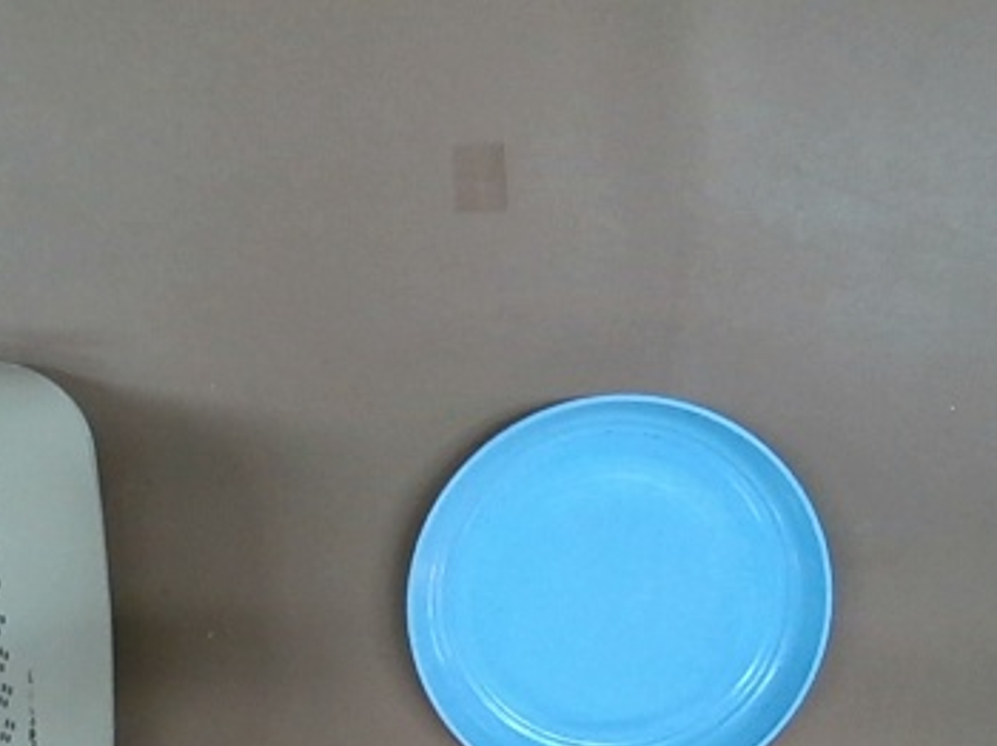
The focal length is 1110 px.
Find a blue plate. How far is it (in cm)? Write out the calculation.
Location: (619, 587)
Endpoints: (408, 600), (830, 600)
Span in pixels = 830 − 408 = 422 px
True span ≈ 19.9 cm
Distance from the camera = focal length × true span ÷ span in pixels = 1110 × 19.9 ÷ 422 = 52.3 cm
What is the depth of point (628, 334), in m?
0.52
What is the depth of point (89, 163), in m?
0.50
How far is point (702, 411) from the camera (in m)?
0.50
